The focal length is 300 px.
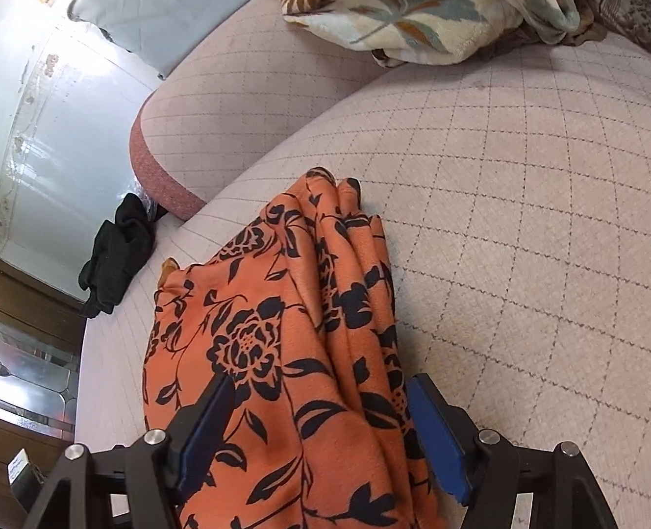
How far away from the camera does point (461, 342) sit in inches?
5.65

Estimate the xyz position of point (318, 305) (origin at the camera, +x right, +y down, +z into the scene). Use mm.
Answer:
(-3, 22, 160)

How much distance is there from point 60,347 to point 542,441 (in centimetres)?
123.8

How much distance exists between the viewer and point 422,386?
96mm

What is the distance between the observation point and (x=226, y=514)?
0.346ft

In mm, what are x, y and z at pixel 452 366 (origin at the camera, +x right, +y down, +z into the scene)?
(67, 52, 141)

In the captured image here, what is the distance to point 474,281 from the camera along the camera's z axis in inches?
6.02

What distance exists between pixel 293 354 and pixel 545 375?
0.123 metres

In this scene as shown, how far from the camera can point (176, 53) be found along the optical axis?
378 mm

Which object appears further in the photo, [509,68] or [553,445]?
[509,68]

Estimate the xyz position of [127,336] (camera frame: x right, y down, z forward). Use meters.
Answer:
(-0.338, 0.115, 0.426)

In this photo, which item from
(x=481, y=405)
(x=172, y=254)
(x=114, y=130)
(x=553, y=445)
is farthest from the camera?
(x=114, y=130)

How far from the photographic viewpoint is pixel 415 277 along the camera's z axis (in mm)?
179

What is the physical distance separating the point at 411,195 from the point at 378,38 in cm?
17.3

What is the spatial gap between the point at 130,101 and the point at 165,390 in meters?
0.662

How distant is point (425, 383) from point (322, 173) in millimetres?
173

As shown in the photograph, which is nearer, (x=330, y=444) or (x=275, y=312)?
(x=330, y=444)

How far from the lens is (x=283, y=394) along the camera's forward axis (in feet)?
0.441

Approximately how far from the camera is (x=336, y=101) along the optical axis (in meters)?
0.370

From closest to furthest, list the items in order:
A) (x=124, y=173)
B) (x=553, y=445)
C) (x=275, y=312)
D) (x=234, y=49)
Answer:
1. (x=553, y=445)
2. (x=275, y=312)
3. (x=234, y=49)
4. (x=124, y=173)

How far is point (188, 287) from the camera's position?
0.262m

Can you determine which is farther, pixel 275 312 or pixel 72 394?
pixel 72 394

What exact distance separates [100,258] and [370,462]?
61.8 centimetres
